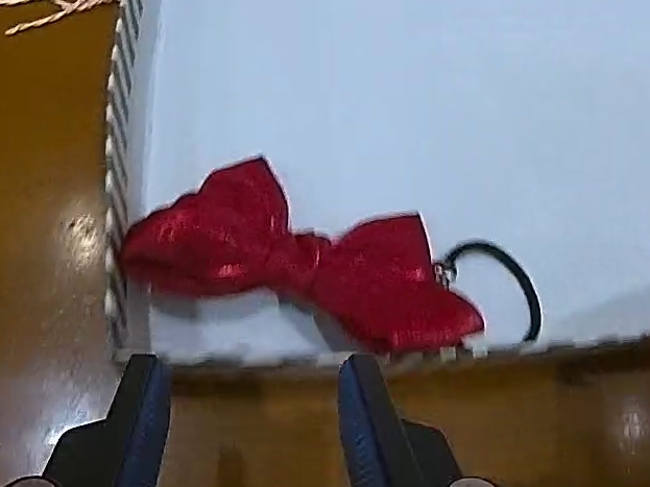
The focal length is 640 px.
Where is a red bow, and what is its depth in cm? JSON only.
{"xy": [223, 240], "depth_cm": 19.9}
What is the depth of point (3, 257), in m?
0.22
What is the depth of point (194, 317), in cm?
20.8
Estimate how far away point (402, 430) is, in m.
0.09
